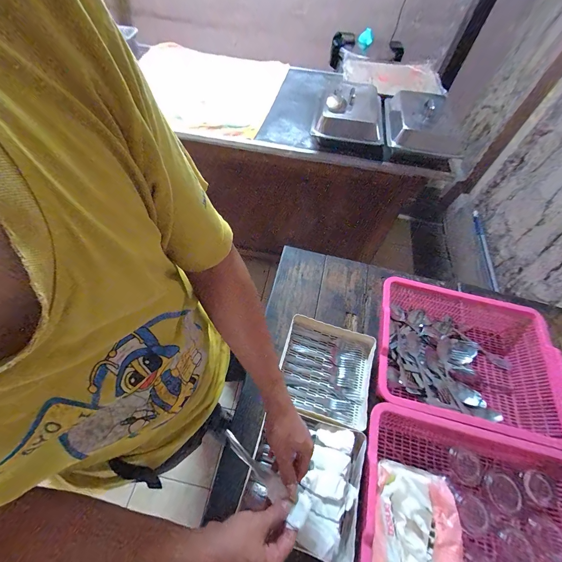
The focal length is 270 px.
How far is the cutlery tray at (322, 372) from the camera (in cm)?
63.7
